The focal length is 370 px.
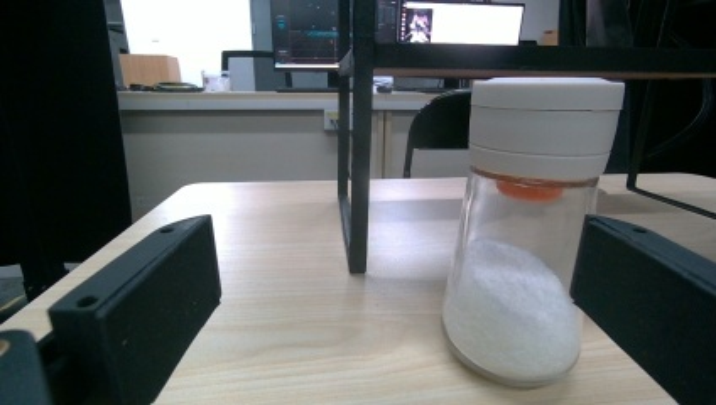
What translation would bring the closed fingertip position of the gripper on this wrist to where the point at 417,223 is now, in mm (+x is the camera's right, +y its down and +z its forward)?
(52, 13, 263)

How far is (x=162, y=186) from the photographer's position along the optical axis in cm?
143.0

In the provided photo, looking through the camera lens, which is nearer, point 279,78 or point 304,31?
point 304,31

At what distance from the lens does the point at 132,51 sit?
11.442 ft

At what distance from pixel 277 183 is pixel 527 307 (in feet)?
1.42

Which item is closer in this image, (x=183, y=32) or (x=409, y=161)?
(x=409, y=161)

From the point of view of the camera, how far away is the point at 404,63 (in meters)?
0.24

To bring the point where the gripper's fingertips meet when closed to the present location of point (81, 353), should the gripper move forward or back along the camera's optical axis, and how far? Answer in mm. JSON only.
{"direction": "back", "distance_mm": 59}

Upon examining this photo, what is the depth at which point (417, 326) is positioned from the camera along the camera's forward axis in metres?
0.21

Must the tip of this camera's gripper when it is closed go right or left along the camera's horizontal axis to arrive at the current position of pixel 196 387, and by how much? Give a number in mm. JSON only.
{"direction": "left", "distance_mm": 81}

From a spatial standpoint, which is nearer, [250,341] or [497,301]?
[497,301]

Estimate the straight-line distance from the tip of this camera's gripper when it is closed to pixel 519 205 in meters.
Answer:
0.06

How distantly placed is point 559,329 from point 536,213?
54 mm

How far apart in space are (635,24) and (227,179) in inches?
62.29

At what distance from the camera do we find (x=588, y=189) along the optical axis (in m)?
0.14

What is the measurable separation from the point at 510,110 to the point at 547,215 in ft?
0.14

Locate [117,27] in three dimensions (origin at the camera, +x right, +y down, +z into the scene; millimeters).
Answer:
(-2332, -1702, 3530)

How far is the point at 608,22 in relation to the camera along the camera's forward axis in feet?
4.24

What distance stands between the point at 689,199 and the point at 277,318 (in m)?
0.53

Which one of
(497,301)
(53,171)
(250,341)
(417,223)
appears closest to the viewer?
(497,301)

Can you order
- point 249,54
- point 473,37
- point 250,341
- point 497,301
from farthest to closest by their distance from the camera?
point 249,54 > point 473,37 > point 250,341 > point 497,301

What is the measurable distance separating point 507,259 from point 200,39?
3.96 meters

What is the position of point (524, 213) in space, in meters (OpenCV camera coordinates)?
(0.065, 0.004, 0.144)

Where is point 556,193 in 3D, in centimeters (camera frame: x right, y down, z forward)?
(7.6, -0.4, 14.1)

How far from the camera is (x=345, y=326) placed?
0.21 metres

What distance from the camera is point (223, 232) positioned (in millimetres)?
349

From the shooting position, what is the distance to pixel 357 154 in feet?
0.77
